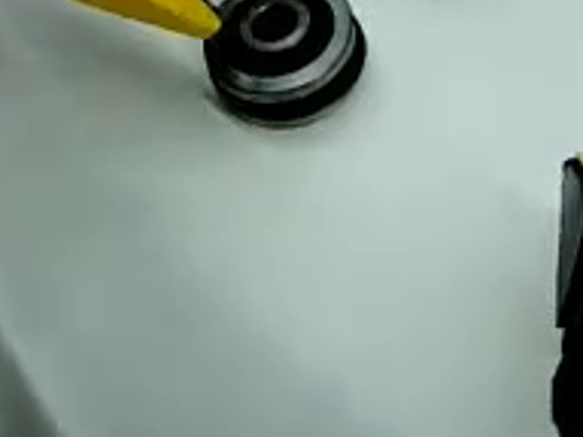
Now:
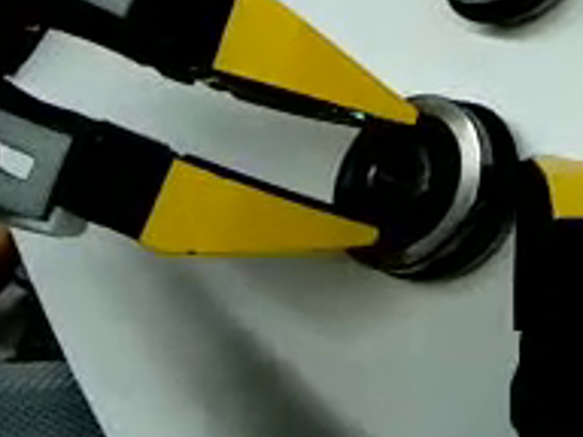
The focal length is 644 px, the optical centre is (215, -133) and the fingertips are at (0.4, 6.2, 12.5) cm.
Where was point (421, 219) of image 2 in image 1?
[264, 62]
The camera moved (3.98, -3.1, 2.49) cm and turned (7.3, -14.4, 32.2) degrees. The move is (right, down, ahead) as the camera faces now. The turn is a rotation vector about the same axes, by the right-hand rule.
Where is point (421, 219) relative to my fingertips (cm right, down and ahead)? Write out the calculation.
Match in image 1: (264, 62)
Lens distortion: too large to triangulate
Estimated depth ≈ 11.0 cm
Right of the camera ≈ 4.1 cm
Down from the camera ≈ 7.0 cm
Offset = (right, down, depth) - fingertips = (4.1, 7.0, 11.0) - (0.4, 6.2, 12.5) = (3.7, 0.8, -1.5) cm
Would the fingertips close on that exact spot? maybe
